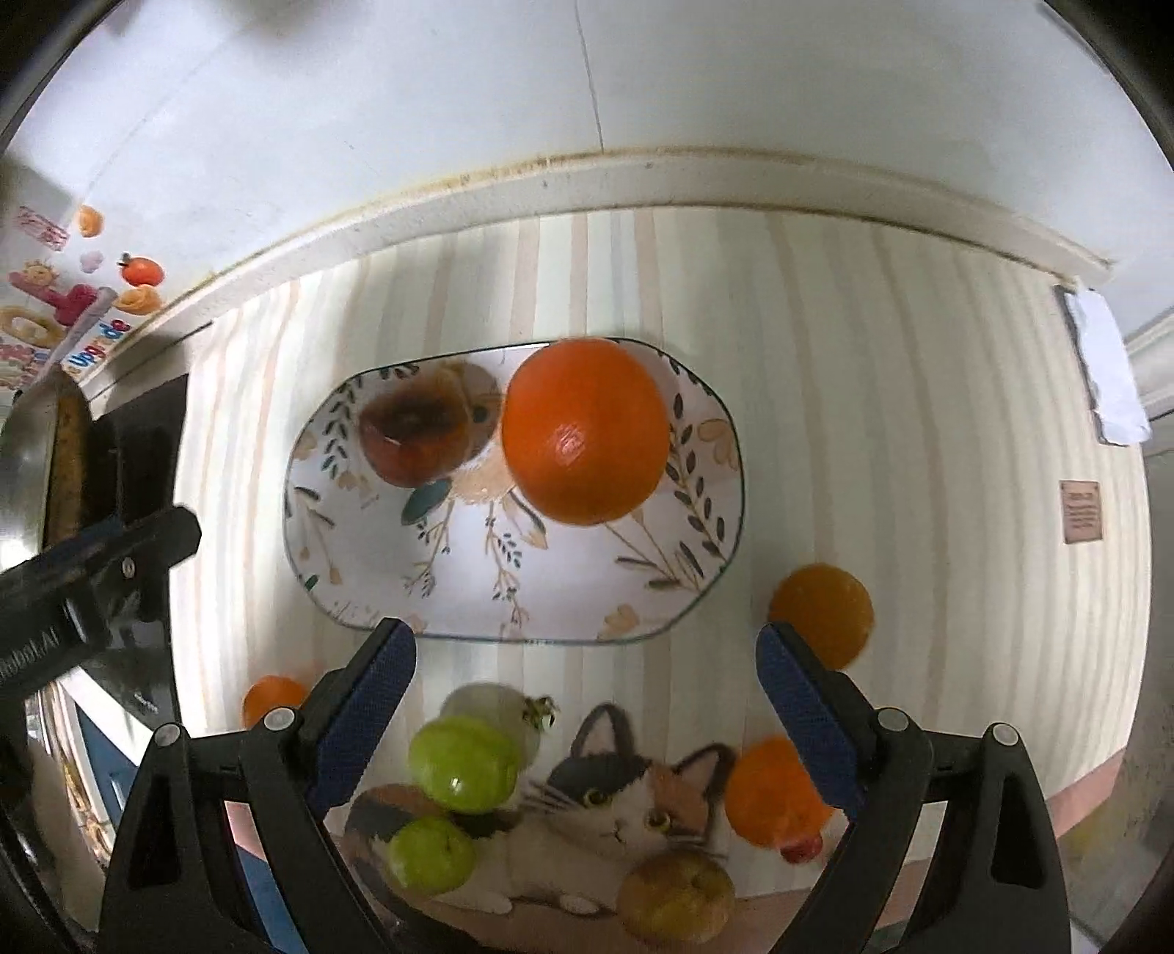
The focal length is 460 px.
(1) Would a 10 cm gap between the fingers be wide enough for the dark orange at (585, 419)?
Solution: Yes.
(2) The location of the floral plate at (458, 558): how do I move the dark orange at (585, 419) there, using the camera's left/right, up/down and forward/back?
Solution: Left 7.1 cm, down 6.4 cm, forward 7.3 cm.
